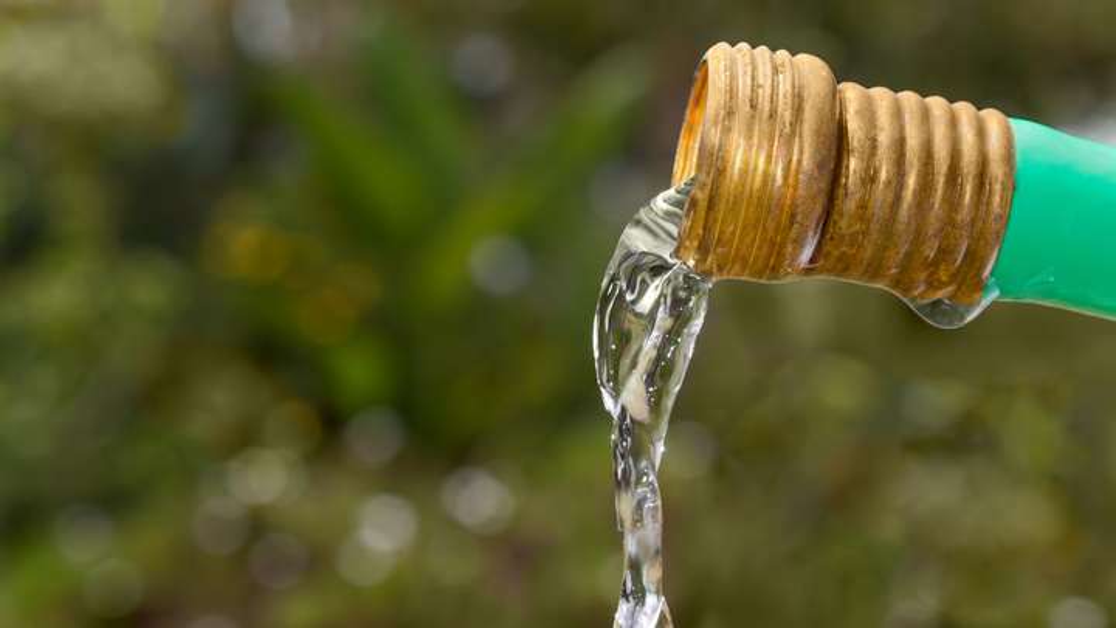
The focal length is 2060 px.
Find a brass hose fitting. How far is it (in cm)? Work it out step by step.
Pixel: (840, 180)
Opposite edges: (679, 140), (1005, 217)
Apparent span = √((1005 - 679)² + (217 - 140)²) = 335 px
Real span ≈ 3.8 cm
Distance = focal length · real span / apparent span = 2060 · 3.8 / 335 = 23.4 cm
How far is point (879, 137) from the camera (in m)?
0.23
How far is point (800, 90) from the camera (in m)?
0.23
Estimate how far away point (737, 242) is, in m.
0.23
